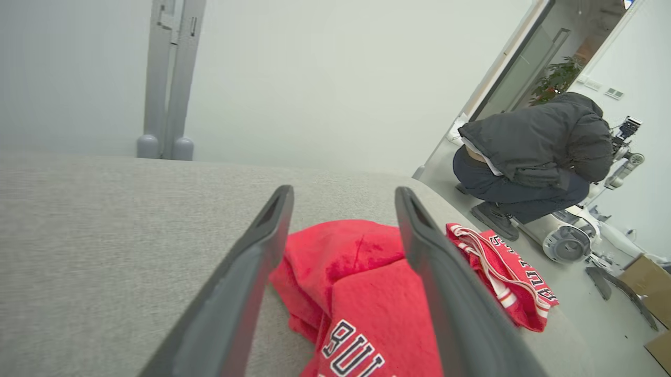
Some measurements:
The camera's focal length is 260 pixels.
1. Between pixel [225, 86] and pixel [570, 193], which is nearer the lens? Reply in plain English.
Checking pixel [570, 193] against pixel [225, 86], the one with less depth is pixel [225, 86].
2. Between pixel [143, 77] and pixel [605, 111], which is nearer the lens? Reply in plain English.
Checking pixel [605, 111] against pixel [143, 77], the one with less depth is pixel [143, 77].
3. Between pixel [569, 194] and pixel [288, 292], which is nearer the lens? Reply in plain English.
Checking pixel [288, 292] against pixel [569, 194], the one with less depth is pixel [288, 292].
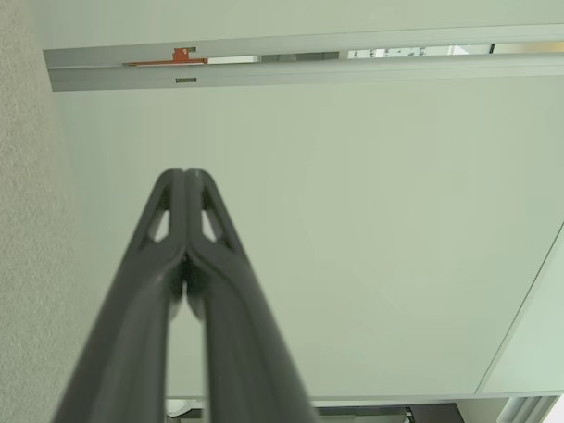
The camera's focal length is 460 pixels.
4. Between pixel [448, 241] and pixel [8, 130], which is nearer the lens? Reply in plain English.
Checking pixel [8, 130] against pixel [448, 241], the one with less depth is pixel [8, 130].
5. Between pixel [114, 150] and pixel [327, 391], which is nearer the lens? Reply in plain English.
Checking pixel [327, 391] against pixel [114, 150], the one with less depth is pixel [114, 150].
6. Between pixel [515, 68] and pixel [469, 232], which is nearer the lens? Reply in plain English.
Checking pixel [469, 232] against pixel [515, 68], the one with less depth is pixel [515, 68].
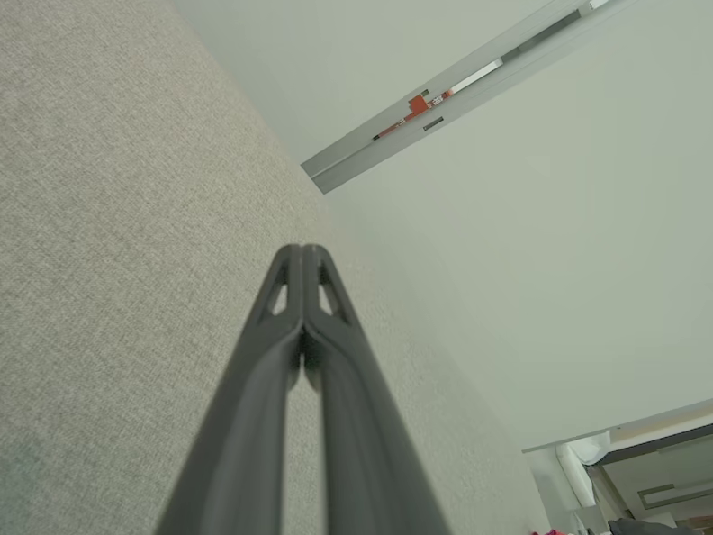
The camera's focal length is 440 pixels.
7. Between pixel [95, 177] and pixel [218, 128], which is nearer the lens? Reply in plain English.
Checking pixel [218, 128] against pixel [95, 177], the one with less depth is pixel [95, 177].
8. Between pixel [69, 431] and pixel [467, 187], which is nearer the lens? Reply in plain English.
Checking pixel [467, 187] against pixel [69, 431], the one with less depth is pixel [69, 431].
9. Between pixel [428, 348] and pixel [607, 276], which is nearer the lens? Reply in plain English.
Checking pixel [607, 276] against pixel [428, 348], the one with less depth is pixel [428, 348].
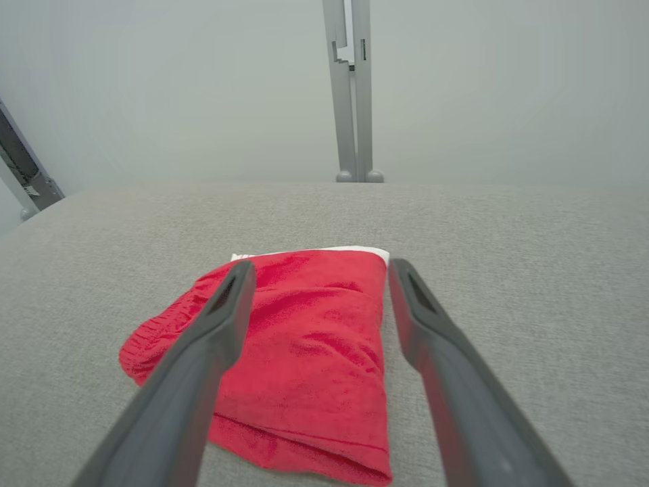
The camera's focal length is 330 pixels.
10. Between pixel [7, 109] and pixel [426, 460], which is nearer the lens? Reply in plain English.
Checking pixel [426, 460] against pixel [7, 109], the one with less depth is pixel [426, 460].
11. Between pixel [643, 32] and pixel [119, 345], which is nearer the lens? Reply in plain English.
Checking pixel [119, 345] against pixel [643, 32], the one with less depth is pixel [119, 345].
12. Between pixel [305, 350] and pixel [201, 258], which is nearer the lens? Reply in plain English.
Checking pixel [201, 258] against pixel [305, 350], the one with less depth is pixel [305, 350].
